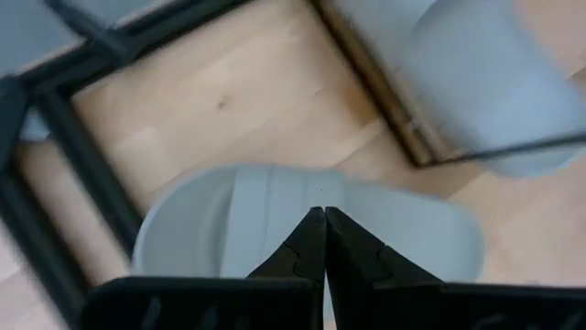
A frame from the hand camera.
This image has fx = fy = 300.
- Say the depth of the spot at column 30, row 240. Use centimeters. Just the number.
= 20.1
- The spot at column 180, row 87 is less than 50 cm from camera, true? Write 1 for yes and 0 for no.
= 1
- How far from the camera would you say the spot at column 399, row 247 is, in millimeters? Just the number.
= 251
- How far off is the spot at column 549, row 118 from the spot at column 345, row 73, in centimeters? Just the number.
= 15.1
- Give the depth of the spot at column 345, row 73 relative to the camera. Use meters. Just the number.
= 0.264
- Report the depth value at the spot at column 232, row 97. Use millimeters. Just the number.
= 249
